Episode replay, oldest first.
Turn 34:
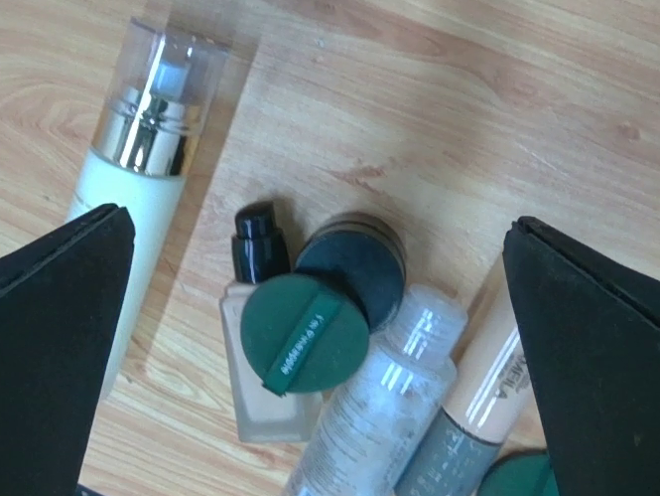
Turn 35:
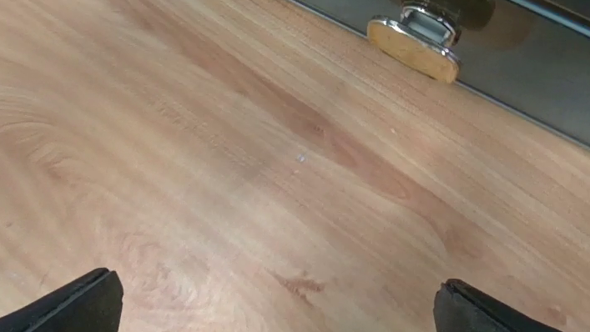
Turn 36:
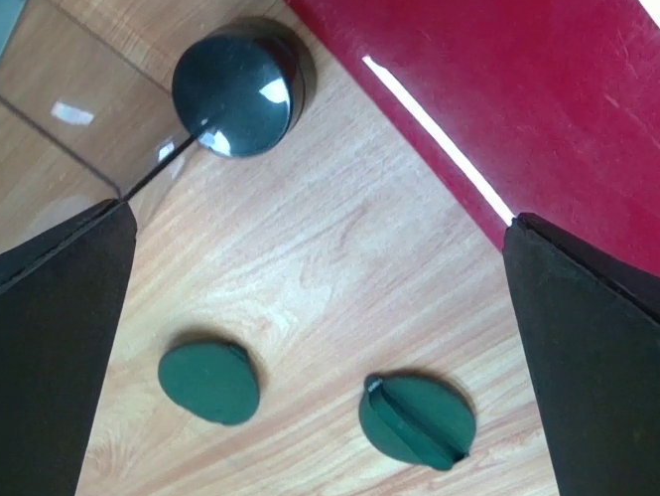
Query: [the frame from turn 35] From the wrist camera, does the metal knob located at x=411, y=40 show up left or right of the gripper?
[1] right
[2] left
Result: 1
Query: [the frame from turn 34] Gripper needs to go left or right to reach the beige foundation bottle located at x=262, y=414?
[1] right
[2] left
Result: 2
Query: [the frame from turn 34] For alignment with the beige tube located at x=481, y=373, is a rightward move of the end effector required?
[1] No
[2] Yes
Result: 2
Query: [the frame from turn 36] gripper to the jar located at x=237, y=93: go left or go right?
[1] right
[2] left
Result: 2
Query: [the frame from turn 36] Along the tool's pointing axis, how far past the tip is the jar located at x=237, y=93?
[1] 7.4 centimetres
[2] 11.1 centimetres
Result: 1
